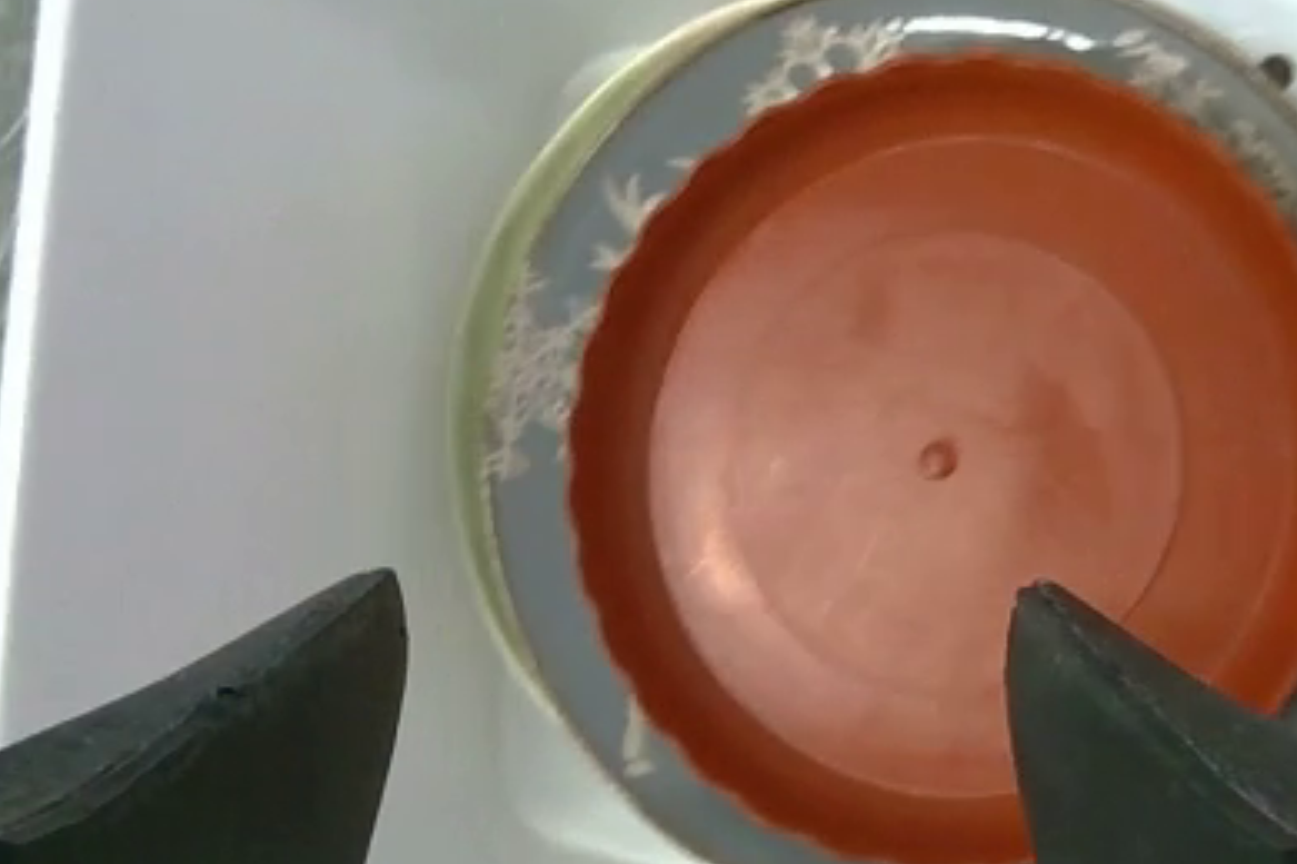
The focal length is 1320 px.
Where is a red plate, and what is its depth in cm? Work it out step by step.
Location: (965, 335)
Endpoints: (617, 661), (1295, 242)
Span in the image = √((1295 - 617)² + (661 - 242)²) = 797 px
Physical span ≈ 17.3 cm
Distance = focal length × physical span / span in the image = 1320 × 17.3 / 797 = 28.7 cm
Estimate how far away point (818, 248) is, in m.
0.312
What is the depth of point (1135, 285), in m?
0.277
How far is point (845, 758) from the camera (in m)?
0.295
